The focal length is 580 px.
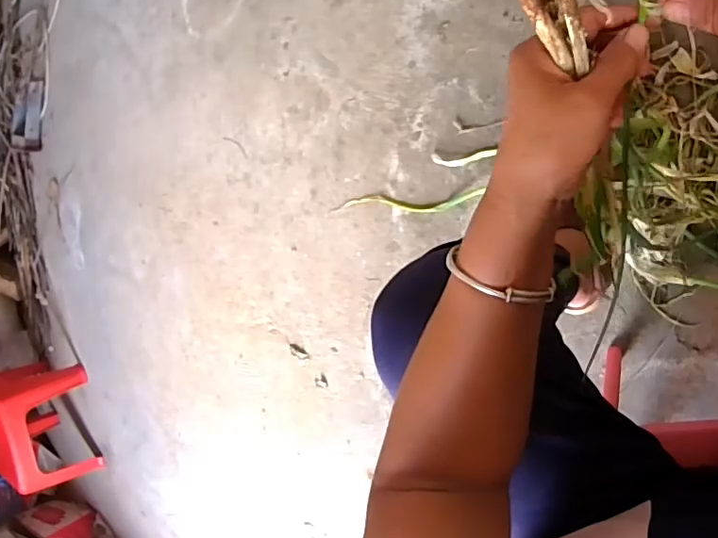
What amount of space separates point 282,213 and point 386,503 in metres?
0.793

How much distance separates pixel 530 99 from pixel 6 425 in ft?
5.599

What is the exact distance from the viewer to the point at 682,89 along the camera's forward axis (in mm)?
658

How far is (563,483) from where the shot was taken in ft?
1.347

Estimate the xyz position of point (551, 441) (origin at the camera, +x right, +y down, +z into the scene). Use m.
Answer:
(0.138, 0.132, 0.404)

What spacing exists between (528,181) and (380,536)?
0.749 feet

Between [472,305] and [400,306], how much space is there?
0.113 m

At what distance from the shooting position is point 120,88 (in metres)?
1.347

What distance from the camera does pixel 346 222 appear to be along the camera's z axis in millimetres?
996

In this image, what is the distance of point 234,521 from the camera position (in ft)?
4.605

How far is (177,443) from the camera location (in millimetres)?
1428

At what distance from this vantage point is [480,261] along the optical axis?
310mm

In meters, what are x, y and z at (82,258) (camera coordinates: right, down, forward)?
(-0.803, -0.011, 1.529)

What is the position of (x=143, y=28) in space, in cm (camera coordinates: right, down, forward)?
(-55.9, -55.7, 127.2)

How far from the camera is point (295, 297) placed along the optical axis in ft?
3.607

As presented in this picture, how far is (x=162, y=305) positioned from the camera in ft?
4.451
